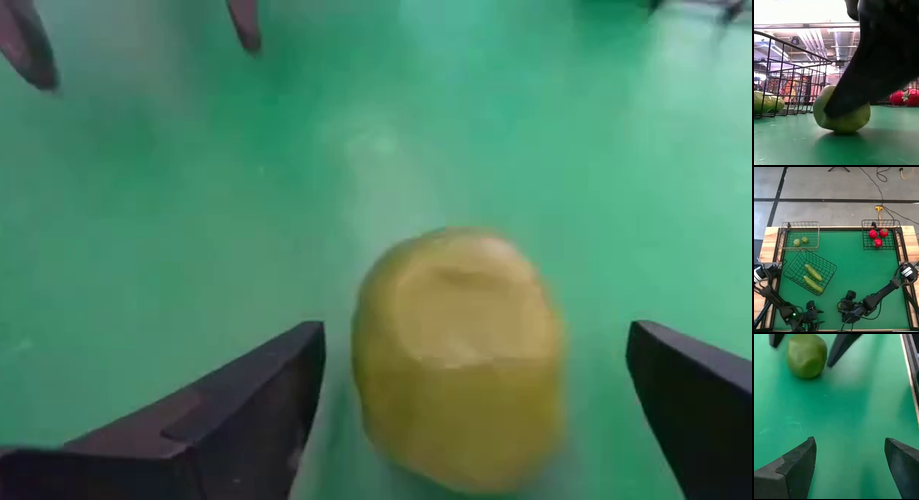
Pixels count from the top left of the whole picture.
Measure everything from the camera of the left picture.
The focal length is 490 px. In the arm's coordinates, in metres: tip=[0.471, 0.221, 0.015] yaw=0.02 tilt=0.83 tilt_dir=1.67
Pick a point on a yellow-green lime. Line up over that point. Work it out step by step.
Yellow-green lime: pixel (460, 357)
Going straight down, the gripper lands at: (491, 352)
Error right in the image ≈ -0.006 m
Error up in the image ≈ -0.009 m
Image right, in the arm's axes = (cos(yaw), sin(yaw)) = (cos(0.02), sin(0.02)) = (1.000, 0.020)
Image up, in the arm's axes = (-sin(yaw), cos(yaw)) = (-0.020, 1.000)
Move = error right × image right + error up × image up = -0.006 × (1.000, 0.020) + (-0.009) × (-0.020, 1.000) = (-0.006, -0.009) m
Target = tip + move = (0.471, 0.221) + (-0.006, -0.009) = (0.465, 0.212) m
Distance to move = √((-0.006)² + (-0.009)²) = 0.011 m
Lined up already (within 0.02 m)? 0.011 < 0.02, so yes
